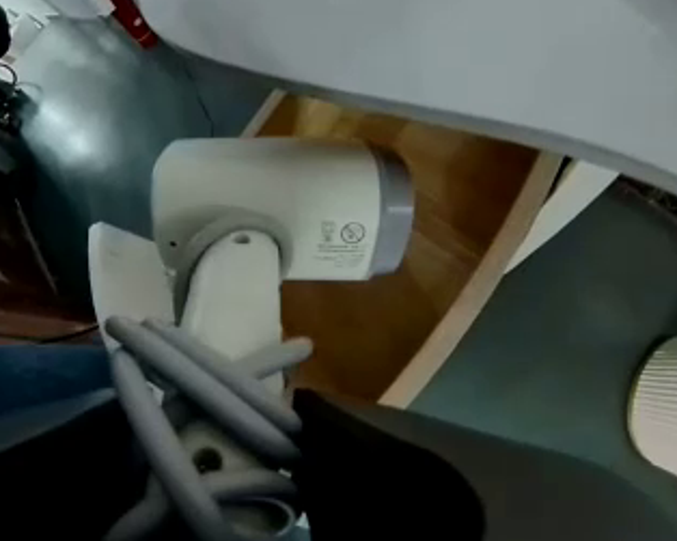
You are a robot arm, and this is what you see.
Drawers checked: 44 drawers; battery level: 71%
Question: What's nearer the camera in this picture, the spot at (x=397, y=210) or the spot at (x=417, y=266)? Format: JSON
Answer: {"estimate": "spot at (x=397, y=210)"}

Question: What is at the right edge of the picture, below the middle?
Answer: A pale, rounded object with ribs

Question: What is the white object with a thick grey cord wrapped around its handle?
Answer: It is a hair dryer.

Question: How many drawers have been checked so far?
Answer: 44 drawers

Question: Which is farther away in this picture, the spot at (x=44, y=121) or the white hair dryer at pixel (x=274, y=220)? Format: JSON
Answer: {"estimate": "spot at (x=44, y=121)"}

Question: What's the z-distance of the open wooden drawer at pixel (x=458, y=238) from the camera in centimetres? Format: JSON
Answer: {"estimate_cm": 30.9}

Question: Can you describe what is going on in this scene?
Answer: A white appliance with a grey cord is near the black gripper at the bottom of the view. Behind it is an open wooden compartment under a smooth white surface, with a dark blue-green floor around it.

